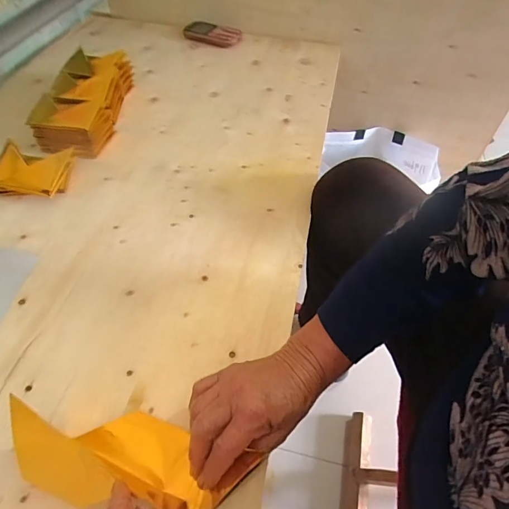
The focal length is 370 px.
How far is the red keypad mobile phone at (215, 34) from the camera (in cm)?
86.7
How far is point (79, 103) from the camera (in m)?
0.61
